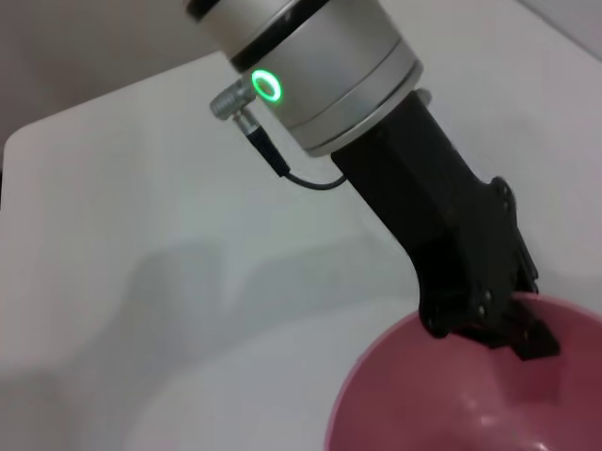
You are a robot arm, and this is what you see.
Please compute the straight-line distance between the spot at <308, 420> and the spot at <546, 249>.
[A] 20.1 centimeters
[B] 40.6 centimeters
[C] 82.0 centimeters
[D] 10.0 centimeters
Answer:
A
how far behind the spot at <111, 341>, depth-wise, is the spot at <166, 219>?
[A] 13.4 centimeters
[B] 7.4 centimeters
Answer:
B
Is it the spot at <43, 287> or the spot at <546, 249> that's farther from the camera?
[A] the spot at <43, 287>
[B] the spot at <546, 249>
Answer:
A
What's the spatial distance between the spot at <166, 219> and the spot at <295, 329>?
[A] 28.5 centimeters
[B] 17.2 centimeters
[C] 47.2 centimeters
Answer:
B
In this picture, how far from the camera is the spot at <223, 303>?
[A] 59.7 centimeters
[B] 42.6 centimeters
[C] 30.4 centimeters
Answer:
B
